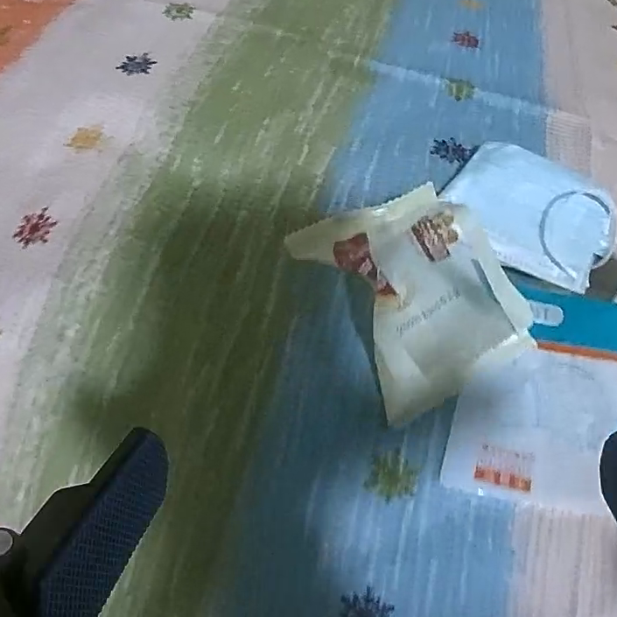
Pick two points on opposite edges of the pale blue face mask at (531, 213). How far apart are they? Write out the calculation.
Real span ≈ 8.7 cm
Edge pixels: (457, 171), (609, 258)
Apparent span = √((609 − 457)² + (258 − 171)²) = 175 px
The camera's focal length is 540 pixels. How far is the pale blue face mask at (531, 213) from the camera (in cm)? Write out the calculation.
Distance from the camera = focal length × real span ÷ apparent span = 540 × 8.7 ÷ 175 = 26.8 cm
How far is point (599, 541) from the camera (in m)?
0.21
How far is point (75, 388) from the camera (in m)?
0.19
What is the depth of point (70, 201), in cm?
22.6
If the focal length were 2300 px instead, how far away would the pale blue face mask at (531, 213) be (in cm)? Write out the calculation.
Distance from the camera = focal length × real span ÷ apparent span = 2300 × 8.7 ÷ 175 = 114.3 cm
